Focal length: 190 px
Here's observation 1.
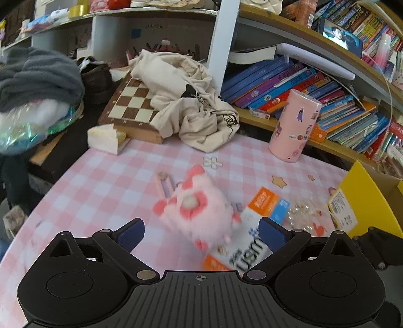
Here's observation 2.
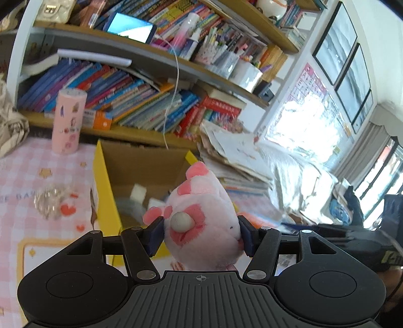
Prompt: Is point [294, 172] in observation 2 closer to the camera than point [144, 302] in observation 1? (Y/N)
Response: N

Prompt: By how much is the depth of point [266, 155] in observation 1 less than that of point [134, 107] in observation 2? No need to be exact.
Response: 151 millimetres

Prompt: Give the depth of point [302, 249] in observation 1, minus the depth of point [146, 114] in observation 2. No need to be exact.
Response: -550 millimetres

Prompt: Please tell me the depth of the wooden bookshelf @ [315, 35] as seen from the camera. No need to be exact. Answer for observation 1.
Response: 299 millimetres

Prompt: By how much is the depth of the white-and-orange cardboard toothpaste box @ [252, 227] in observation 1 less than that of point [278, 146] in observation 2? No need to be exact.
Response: 1226 millimetres

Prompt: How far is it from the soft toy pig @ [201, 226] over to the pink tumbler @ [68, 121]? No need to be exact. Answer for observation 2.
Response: 447 millimetres

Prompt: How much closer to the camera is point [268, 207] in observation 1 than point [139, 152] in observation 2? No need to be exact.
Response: 158 millimetres

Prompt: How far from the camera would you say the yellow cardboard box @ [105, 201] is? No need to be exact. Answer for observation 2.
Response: 265 millimetres

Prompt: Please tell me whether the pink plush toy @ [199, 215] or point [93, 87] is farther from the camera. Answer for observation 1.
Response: Point [93, 87]

